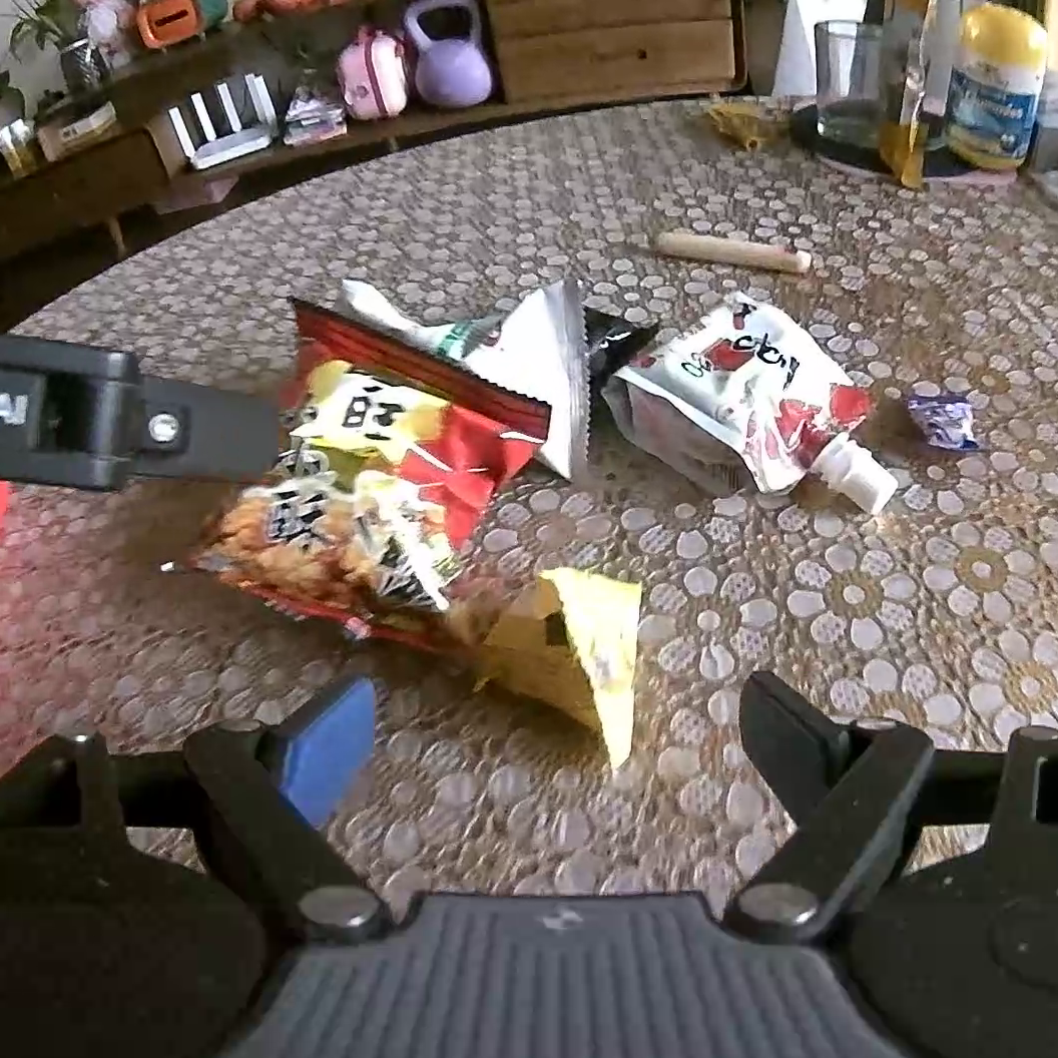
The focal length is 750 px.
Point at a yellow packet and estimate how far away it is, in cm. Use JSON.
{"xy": [564, 644], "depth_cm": 18.4}
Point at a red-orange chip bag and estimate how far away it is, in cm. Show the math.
Pixel: (403, 446)
Opposite edges: (332, 618), (433, 357)
Apparent size = sqrt((433 - 332)^2 + (618 - 357)^2) = 280 px
Actual size: about 9.0 cm
Distance from the camera = focal length * actual size / apparent size = 750 * 9.0 / 280 = 24.1 cm
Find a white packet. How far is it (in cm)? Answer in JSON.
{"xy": [742, 400], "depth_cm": 24.7}
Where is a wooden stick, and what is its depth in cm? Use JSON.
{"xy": [675, 241], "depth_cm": 36.2}
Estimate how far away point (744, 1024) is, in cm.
4.2
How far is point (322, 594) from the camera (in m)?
0.222
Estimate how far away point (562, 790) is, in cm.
20.1
